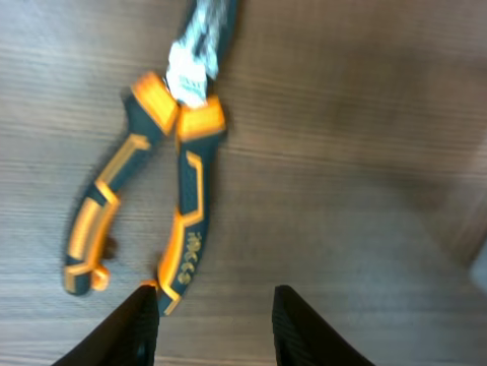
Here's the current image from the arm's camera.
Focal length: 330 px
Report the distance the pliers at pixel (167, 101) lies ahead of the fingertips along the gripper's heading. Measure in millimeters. 56 mm
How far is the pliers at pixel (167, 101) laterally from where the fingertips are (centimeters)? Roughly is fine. left 2 cm
